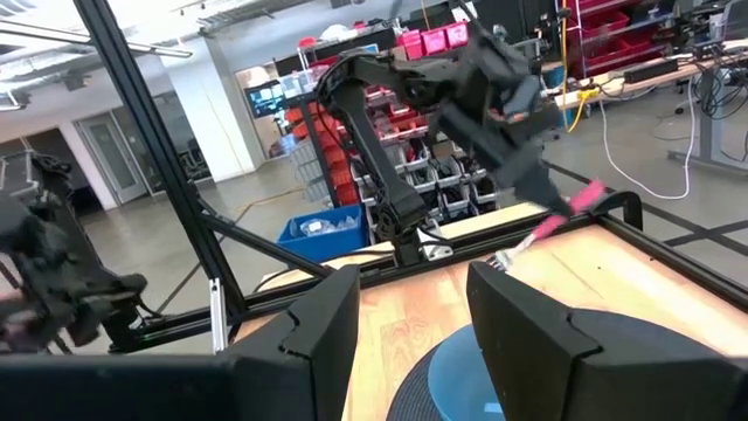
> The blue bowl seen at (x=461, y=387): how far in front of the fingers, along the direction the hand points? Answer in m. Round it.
Roughly 0.23 m
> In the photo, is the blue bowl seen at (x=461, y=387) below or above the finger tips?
Below
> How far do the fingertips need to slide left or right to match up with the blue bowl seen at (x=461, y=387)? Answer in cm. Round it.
8 cm to the right
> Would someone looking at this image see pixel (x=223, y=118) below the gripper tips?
No
